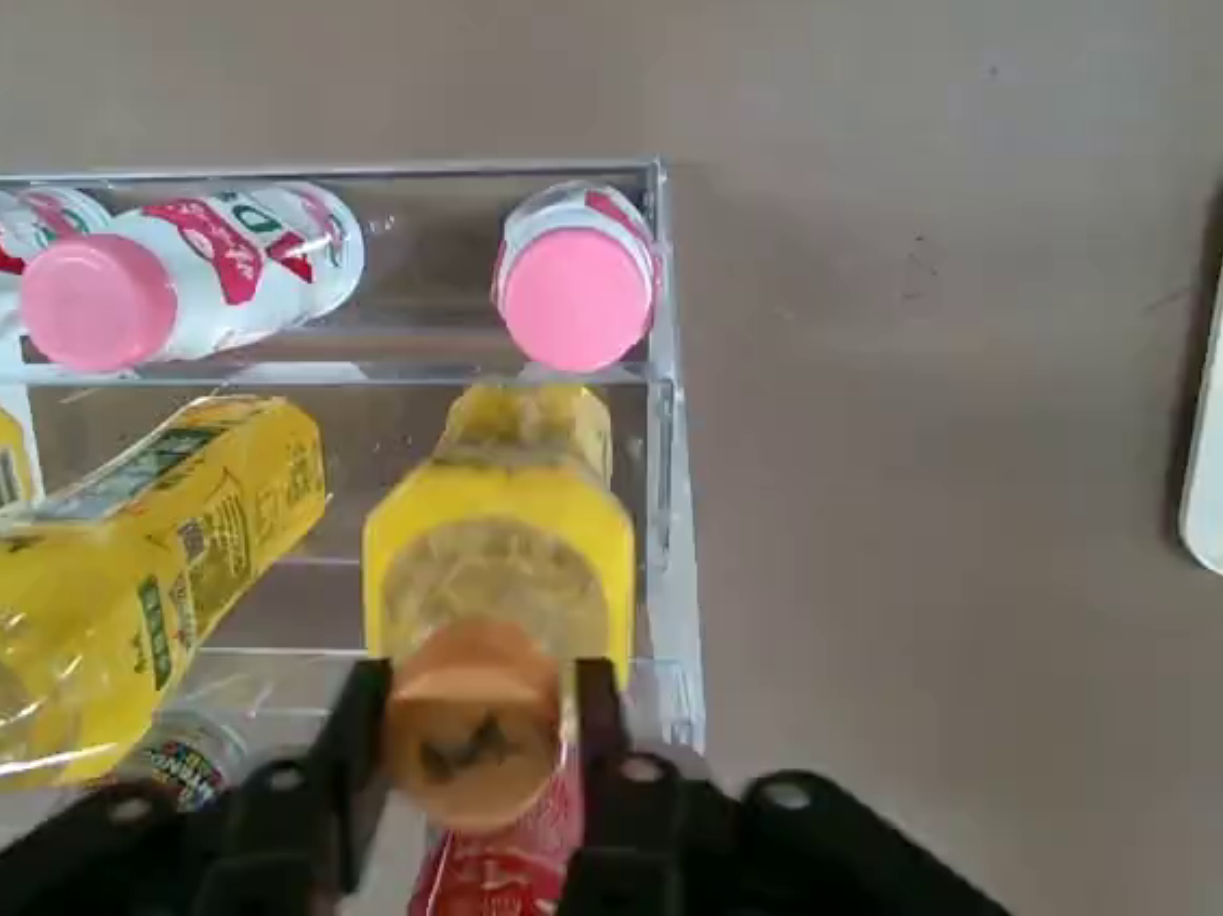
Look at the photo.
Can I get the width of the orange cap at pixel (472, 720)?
1.1 inches
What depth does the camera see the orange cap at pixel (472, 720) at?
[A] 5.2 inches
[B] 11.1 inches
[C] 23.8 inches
A
